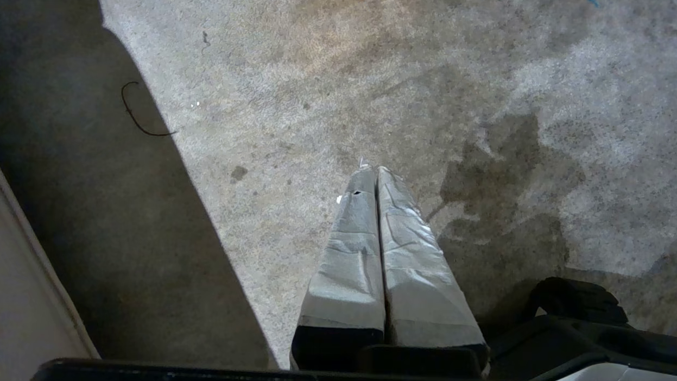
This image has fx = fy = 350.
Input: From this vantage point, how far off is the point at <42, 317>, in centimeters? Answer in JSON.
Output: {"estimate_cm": 36.4}
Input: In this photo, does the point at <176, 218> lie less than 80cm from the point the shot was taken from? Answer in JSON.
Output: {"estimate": true}
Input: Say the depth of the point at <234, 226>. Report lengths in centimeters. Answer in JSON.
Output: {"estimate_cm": 53.3}
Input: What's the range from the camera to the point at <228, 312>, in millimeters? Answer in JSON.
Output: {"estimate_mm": 554}
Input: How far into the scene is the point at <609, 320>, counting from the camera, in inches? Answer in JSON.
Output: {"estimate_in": 16.6}
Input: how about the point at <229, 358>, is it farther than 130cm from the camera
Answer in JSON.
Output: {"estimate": false}
